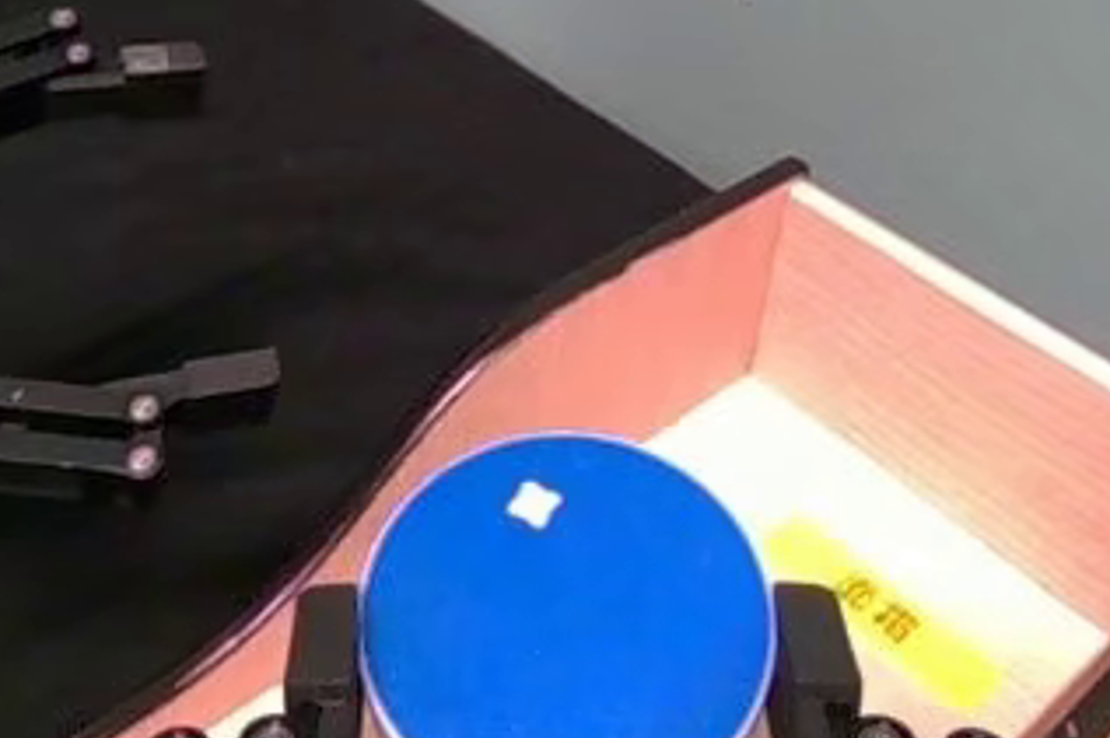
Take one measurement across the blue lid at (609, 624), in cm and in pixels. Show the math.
Actual size ≈ 4.5 cm
Opposite edges: (362, 624), (772, 624)
Size in pixels = 772 - 362 = 410 px
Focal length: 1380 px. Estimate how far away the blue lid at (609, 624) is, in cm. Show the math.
Depth = focal length * actual size / size in pixels = 1380 * 4.5 / 410 = 15.1 cm
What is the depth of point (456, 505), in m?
0.159
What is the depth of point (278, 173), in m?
0.516
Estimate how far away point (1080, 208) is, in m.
0.407
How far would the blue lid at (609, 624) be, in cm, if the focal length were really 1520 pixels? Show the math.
Depth = focal length * actual size / size in pixels = 1520 * 4.5 / 410 = 16.7 cm
